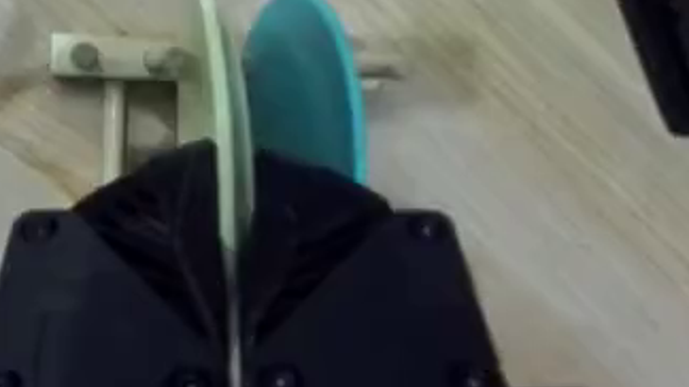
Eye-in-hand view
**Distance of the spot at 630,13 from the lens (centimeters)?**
~34.9 centimetres

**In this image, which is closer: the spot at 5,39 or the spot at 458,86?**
the spot at 5,39

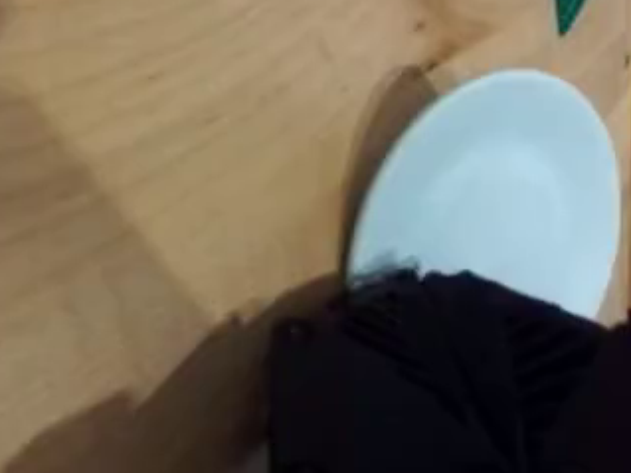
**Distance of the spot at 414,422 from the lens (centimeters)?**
~13.8 centimetres

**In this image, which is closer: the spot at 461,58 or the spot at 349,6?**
the spot at 349,6

